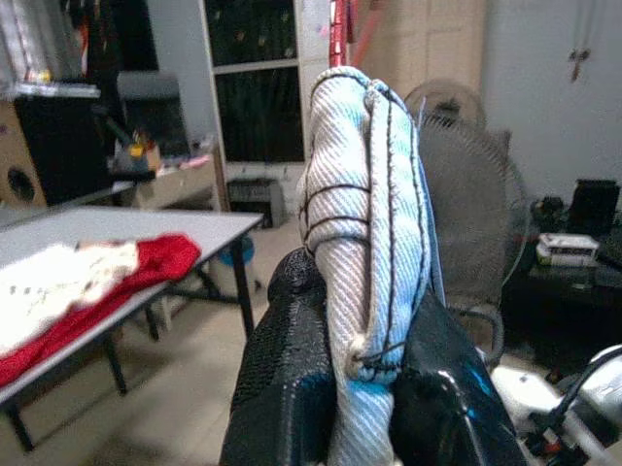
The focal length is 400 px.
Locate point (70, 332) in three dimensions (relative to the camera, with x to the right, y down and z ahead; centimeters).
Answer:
(-36.1, 14.2, 57.3)

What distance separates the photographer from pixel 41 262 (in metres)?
0.792

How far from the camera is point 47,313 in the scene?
599 mm

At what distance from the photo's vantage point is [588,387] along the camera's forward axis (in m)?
0.304

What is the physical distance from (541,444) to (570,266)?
1249 millimetres

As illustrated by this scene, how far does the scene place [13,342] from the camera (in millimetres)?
541

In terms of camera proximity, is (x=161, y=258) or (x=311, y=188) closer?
(x=311, y=188)

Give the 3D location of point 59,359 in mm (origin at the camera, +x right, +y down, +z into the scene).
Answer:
(-349, 169, 530)

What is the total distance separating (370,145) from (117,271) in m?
0.759

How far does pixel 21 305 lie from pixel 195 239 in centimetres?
36.6

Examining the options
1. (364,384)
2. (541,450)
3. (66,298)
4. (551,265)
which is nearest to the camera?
(364,384)

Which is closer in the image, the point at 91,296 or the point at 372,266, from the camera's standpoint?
the point at 372,266

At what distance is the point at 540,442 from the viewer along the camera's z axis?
1.011 ft

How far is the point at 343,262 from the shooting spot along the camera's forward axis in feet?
0.213

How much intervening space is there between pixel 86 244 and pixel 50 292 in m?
0.205

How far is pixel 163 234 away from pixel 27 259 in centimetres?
27.5

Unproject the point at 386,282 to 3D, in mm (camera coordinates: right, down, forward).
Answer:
(11, 7, 61)

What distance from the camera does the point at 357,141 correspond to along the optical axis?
0.258ft

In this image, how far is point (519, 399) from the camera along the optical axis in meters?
0.318

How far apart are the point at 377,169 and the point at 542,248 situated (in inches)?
60.43

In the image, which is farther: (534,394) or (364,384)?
(534,394)

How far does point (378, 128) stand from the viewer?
0.082 meters

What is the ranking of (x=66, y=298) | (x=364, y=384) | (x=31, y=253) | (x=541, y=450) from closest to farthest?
1. (x=364, y=384)
2. (x=541, y=450)
3. (x=66, y=298)
4. (x=31, y=253)
